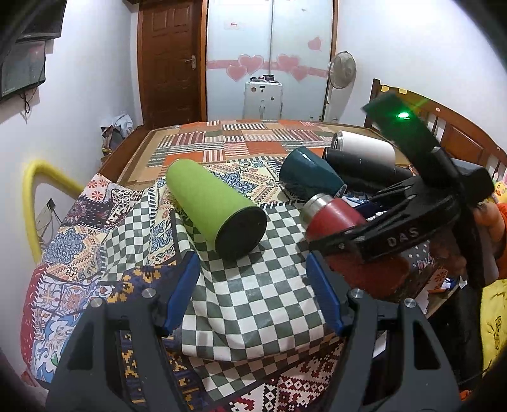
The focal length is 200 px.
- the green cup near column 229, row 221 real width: 6 centimeters.
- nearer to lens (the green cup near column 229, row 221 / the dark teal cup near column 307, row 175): The green cup.
